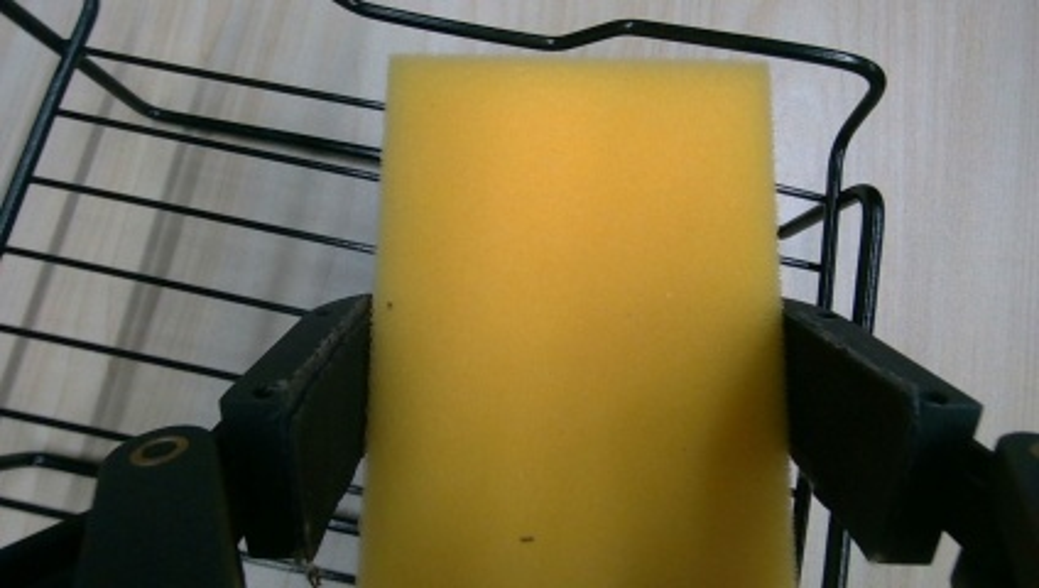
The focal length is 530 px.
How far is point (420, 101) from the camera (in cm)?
8.1
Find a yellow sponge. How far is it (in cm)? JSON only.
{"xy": [579, 434], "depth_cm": 7.7}
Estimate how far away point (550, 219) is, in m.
0.08
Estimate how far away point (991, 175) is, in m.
0.16
